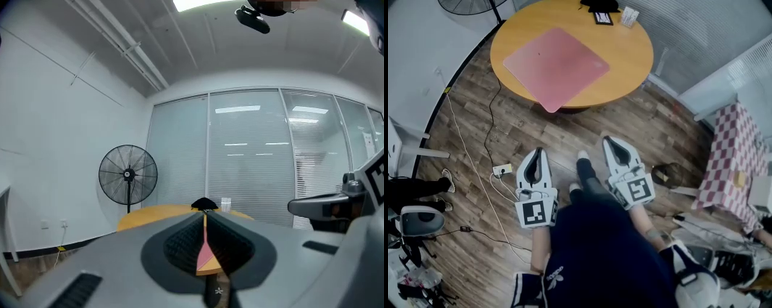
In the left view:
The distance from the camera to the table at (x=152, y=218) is sixty-nine centimetres.
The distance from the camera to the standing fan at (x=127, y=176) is one hundred twenty-seven centimetres.
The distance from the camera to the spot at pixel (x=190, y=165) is one hundred forty-one centimetres.
